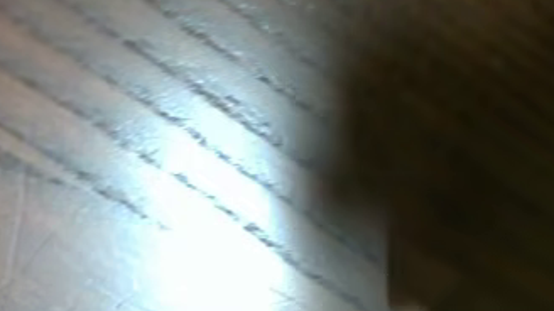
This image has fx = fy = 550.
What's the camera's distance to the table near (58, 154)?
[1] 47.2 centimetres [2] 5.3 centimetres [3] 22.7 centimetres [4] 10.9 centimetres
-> 4
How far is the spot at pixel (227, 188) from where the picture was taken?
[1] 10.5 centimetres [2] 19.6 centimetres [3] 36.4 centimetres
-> 1
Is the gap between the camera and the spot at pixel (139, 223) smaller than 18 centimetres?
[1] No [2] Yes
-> 2
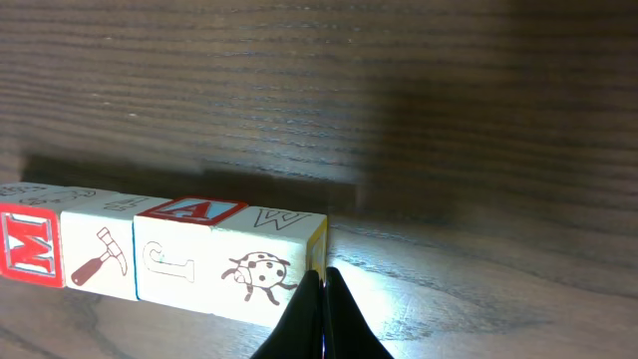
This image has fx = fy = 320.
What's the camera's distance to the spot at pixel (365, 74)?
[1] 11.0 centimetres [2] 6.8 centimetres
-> 1
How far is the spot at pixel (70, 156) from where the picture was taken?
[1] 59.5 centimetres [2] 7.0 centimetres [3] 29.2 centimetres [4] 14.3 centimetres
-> 4
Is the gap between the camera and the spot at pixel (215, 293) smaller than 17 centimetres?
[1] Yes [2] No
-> 1
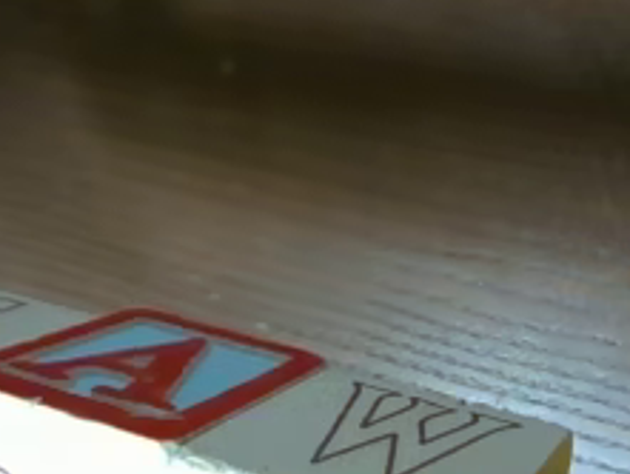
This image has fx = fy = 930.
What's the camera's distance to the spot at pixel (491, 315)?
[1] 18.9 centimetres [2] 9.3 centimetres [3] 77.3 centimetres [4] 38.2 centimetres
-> 1
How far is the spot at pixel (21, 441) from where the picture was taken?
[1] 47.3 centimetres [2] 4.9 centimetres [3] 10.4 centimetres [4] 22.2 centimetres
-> 3
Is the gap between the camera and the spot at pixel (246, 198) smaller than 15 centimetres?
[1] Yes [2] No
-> 2
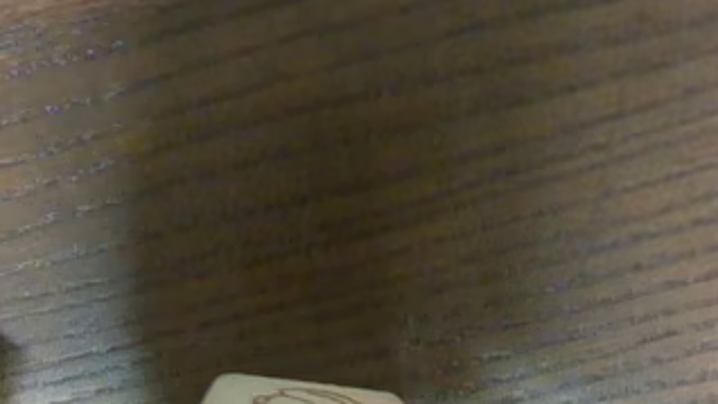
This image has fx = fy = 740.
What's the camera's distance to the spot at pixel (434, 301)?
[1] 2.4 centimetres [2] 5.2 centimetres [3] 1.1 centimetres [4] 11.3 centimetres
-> 4
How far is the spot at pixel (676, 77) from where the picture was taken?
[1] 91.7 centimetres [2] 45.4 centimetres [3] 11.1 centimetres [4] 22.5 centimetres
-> 3
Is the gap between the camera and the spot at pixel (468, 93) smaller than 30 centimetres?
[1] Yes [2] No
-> 1
